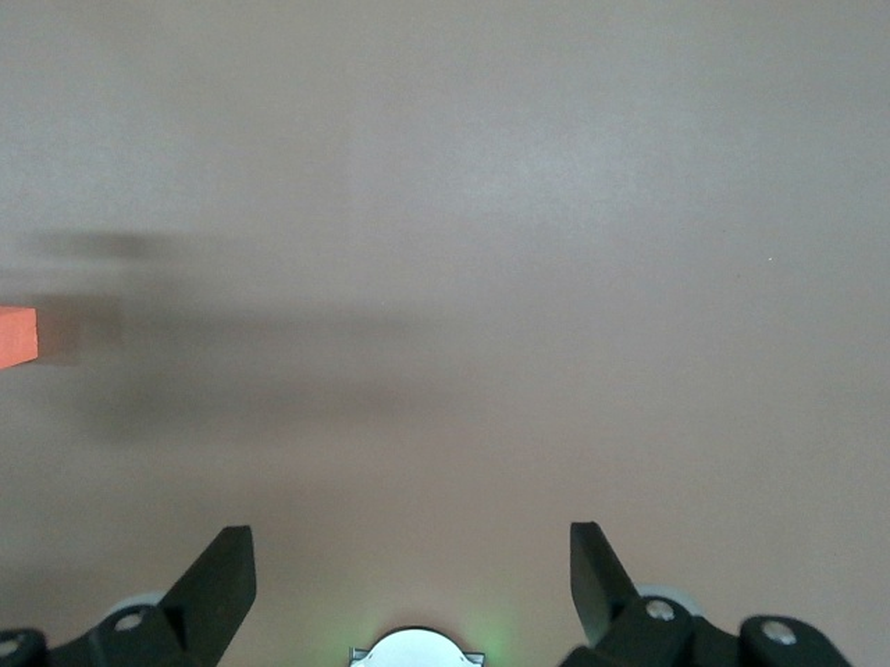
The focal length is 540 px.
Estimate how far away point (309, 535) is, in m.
0.724
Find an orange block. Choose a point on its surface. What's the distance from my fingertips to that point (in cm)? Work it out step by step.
Where the fingertips would meet: pixel (413, 531), depth ≈ 16.4 cm
Orange block: pixel (17, 320), depth ≈ 63.6 cm
Forward = object depth - fingertip depth = 63.6 - 16.4 = 47.2 cm
Right of the fingertips ≈ -50.4 cm
Down from the fingertips ≈ -7.8 cm
Total distance = √(forward² + right² + down²) = √(47.2² + (-50.4)² + (-7.8)²) = 69.5 cm
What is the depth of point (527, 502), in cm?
70.8
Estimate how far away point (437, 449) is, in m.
0.695
